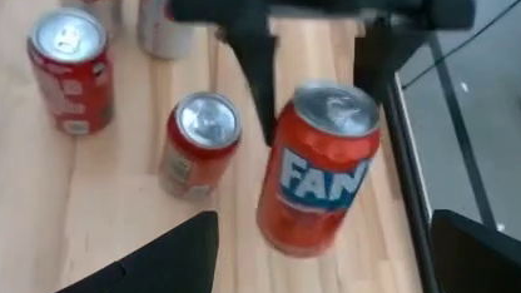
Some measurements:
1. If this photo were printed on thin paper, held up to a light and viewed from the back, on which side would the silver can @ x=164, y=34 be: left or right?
Right.
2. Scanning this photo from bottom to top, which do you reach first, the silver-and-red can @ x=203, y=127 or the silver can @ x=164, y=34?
The silver-and-red can.
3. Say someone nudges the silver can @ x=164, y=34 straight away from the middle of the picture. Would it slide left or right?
Left.
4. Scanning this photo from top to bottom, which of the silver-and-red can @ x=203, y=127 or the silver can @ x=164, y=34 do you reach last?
The silver-and-red can.
